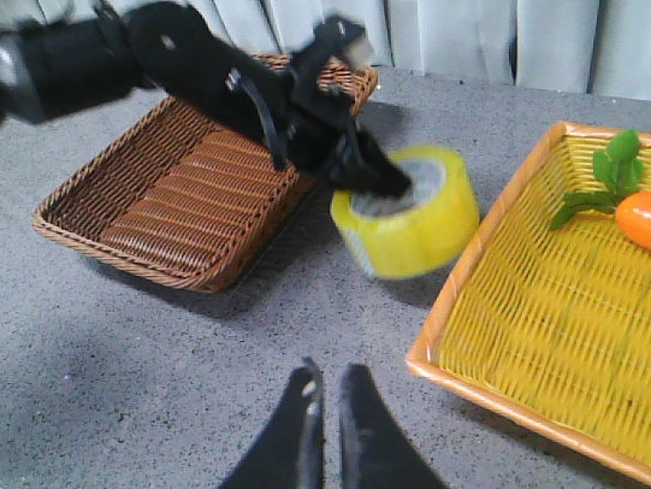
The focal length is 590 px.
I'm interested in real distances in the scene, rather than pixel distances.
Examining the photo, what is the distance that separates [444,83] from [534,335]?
0.385m

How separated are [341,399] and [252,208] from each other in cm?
53.0

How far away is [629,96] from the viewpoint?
0.650 meters

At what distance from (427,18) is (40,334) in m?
0.535

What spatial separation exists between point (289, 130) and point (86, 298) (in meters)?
0.305

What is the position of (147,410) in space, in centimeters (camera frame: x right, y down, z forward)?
(-14.7, 13.6, 48.5)

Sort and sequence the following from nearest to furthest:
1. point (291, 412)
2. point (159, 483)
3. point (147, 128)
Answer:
point (291, 412), point (159, 483), point (147, 128)

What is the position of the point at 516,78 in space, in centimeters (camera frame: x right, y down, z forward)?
(22.1, -19.1, 68.9)

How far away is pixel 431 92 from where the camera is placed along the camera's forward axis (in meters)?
0.719

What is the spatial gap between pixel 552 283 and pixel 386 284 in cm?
13.6

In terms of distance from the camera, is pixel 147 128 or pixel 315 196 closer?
pixel 315 196

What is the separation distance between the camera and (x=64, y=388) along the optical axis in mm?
520

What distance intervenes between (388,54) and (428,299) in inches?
15.86

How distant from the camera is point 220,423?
1.516 feet

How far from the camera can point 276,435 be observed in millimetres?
87

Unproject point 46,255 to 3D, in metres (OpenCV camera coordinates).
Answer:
(-0.309, 0.013, 0.653)

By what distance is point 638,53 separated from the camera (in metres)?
0.615

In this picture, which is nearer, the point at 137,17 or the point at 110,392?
the point at 137,17

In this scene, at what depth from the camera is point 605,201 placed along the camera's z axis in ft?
1.620

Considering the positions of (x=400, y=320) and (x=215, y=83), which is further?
(x=400, y=320)

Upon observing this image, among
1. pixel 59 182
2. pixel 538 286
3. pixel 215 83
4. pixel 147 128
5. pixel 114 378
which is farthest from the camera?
pixel 59 182

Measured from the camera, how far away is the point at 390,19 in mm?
743

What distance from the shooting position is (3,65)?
34.6 cm
